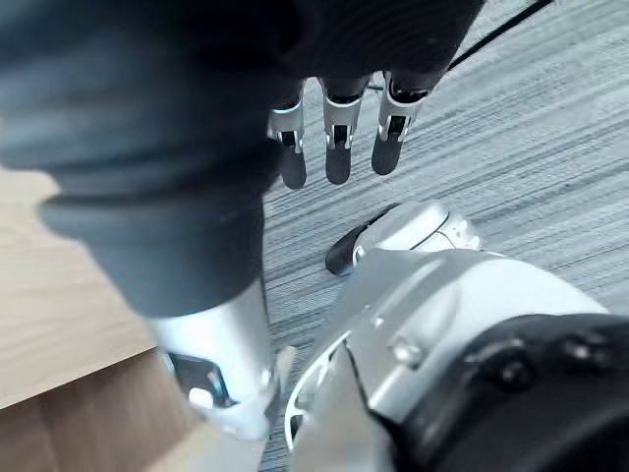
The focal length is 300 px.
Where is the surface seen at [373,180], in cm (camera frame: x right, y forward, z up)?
(13.4, 58.3, 13.1)

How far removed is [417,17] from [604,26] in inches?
29.02

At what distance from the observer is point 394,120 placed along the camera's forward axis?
15.0 cm

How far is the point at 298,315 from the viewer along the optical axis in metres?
0.616

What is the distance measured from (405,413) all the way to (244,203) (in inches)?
2.13

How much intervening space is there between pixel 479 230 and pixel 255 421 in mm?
561

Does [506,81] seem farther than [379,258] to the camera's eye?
Yes

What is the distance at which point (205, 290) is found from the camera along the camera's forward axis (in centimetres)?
6.6

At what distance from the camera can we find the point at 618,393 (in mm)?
64

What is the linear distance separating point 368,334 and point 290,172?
122 mm

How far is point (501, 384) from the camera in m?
0.079

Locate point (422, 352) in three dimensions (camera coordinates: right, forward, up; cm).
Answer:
(2.8, 7.0, -2.5)

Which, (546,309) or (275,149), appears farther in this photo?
(546,309)

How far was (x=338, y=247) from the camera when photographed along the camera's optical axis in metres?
0.569

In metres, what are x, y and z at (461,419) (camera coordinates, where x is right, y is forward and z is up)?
(0.035, 0.066, -0.038)

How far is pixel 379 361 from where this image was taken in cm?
7.2

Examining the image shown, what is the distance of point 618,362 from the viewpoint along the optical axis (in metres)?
0.068

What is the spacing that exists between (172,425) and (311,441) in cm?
69.1

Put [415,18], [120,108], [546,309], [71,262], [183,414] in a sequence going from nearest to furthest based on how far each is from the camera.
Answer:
1. [120,108]
2. [415,18]
3. [546,309]
4. [71,262]
5. [183,414]

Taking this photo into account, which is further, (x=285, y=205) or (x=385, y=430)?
(x=285, y=205)

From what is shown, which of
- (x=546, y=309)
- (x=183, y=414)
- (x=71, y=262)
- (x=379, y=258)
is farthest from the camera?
(x=183, y=414)

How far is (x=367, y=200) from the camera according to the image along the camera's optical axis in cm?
58.5

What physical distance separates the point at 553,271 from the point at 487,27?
454 mm
